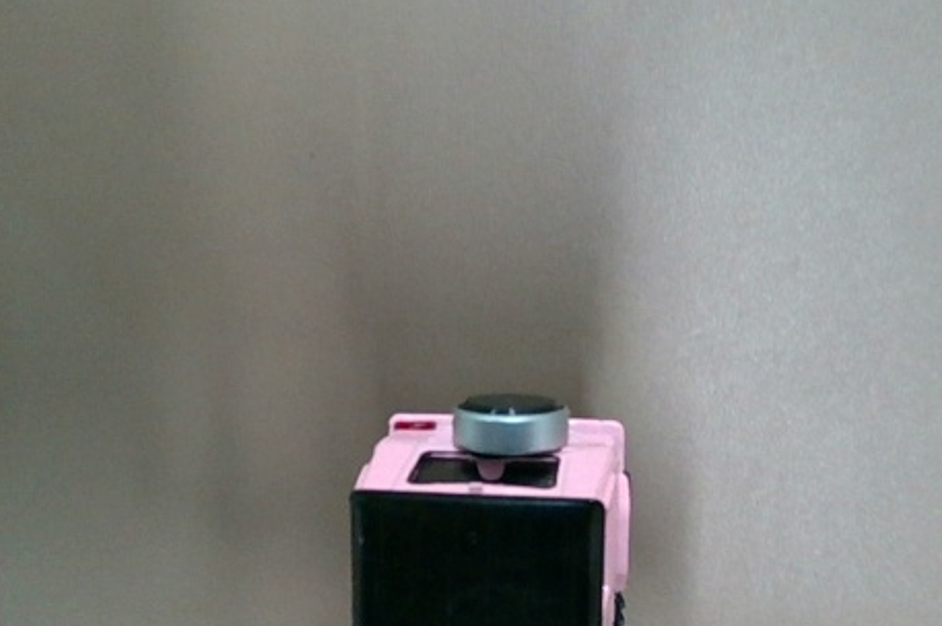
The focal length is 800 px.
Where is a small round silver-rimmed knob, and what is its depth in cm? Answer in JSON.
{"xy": [501, 425], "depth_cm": 13.4}
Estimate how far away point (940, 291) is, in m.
0.189
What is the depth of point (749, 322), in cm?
19.3
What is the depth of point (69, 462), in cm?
21.3
